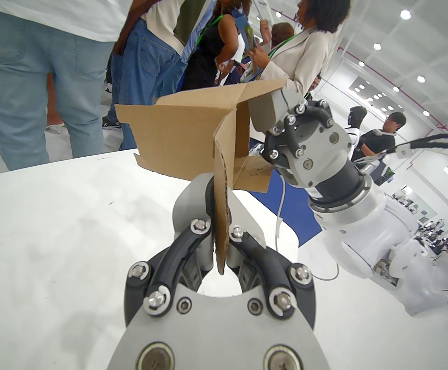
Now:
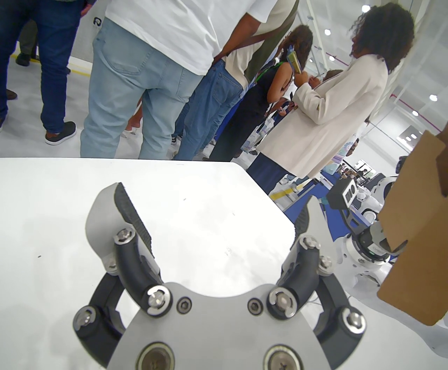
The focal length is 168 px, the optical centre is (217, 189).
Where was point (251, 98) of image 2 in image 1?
[195, 63]
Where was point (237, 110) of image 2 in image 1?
[181, 81]
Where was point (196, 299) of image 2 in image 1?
on the gripper
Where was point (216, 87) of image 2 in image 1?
[143, 55]
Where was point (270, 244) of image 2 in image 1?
hidden
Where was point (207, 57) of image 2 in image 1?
[107, 16]
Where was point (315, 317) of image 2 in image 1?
hidden
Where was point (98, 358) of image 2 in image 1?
on the gripper
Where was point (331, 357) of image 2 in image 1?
on the gripper
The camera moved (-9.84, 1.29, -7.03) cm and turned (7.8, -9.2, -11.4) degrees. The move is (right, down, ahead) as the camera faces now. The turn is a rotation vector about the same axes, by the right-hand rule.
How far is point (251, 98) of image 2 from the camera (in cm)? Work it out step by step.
In image 1: (195, 63)
Lens distortion: small
Corrected for the turn = (195, 63) rotated by (-7.8, 9.2, 11.4) degrees = (244, 96)
Parallax in x = 244 - 251 = -7 px, too small to triangulate
Depth ≈ 152.0 cm
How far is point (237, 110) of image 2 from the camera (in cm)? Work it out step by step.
In image 1: (181, 81)
Lens distortion: small
Corrected for the turn = (181, 81) rotated by (-7.8, 9.2, 11.4) degrees = (228, 110)
Parallax in x = 228 - 237 = -9 px, too small to triangulate
Depth ≈ 162.9 cm
